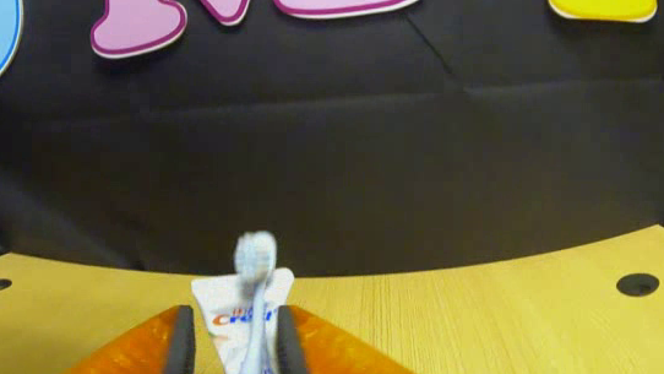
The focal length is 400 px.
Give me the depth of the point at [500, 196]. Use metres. 0.403m
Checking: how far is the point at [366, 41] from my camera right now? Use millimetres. 346mm
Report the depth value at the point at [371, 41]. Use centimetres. 34.6cm
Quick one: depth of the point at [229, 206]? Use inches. 17.2in
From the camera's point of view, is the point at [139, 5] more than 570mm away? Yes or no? No
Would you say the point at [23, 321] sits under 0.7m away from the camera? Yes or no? Yes
